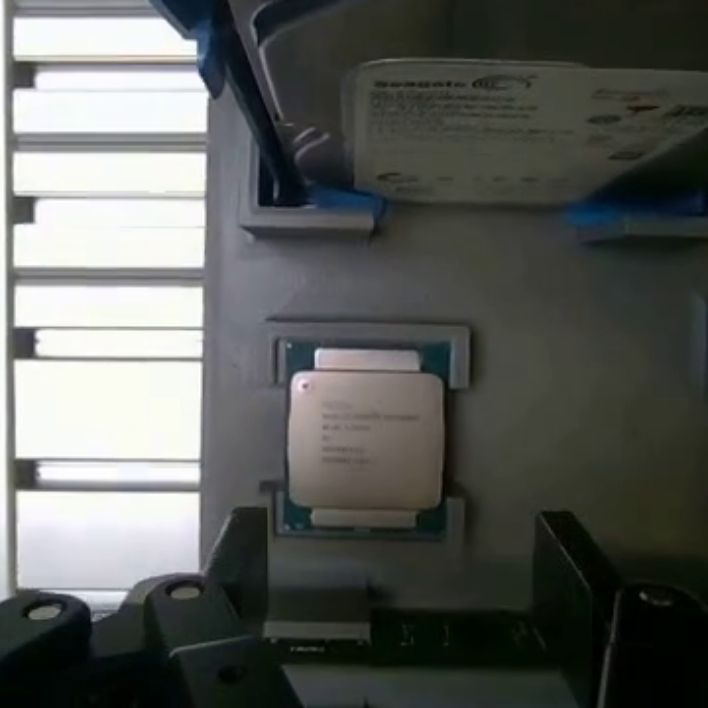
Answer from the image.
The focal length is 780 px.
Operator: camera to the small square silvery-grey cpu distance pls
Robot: 0.210 metres
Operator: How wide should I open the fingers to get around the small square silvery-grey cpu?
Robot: 0.042 metres
